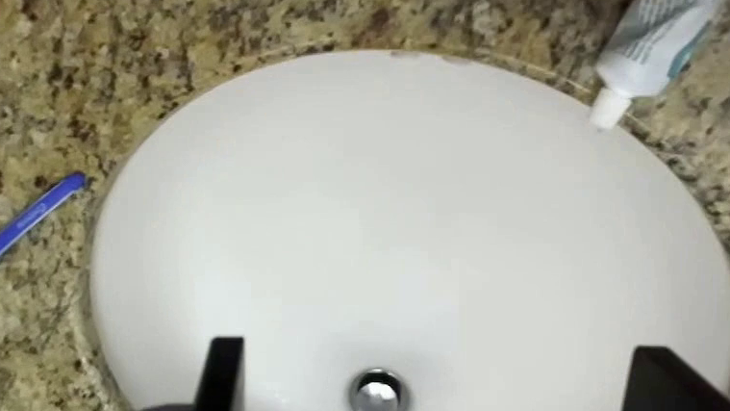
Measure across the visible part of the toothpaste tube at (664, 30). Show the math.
Real span ≈ 3.6 cm
Opposite edges: (628, 8), (694, 49)
Span in pixels = √((694 - 628)² + (49 - 8)²) = 78 px
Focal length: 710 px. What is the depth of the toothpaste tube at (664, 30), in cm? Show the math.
Depth = focal length · real span / span in pixels = 710 · 3.6 / 78 = 32.8 cm
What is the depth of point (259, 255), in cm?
48.5
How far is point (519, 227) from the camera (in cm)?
42.3
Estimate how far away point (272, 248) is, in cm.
48.1
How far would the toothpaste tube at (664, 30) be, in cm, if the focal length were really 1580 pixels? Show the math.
Depth = focal length · real span / span in pixels = 1580 · 3.6 / 78 = 72.9 cm
